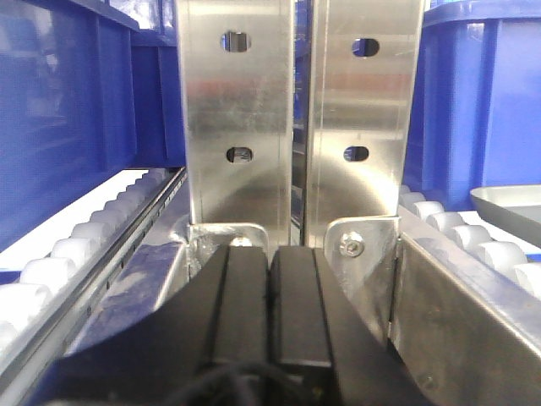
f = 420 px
* **more distant: the point at (106, 252) or the point at (147, 163):** point at (147, 163)
* **closer to viewer the point at (133, 341) vs the point at (461, 290):** point at (133, 341)
* **camera proximity the point at (199, 365) vs the point at (290, 64):** point at (199, 365)
* **Euclidean the point at (530, 43)–the point at (106, 252) (centimetres):** 37
* **camera-to-point at (530, 43) distance (centimetres):** 32
* **direct distance the point at (199, 365)–the point at (290, 64) (centimetres):** 15
* **d(the point at (133, 341), the point at (147, 163)) (centimetres):** 48
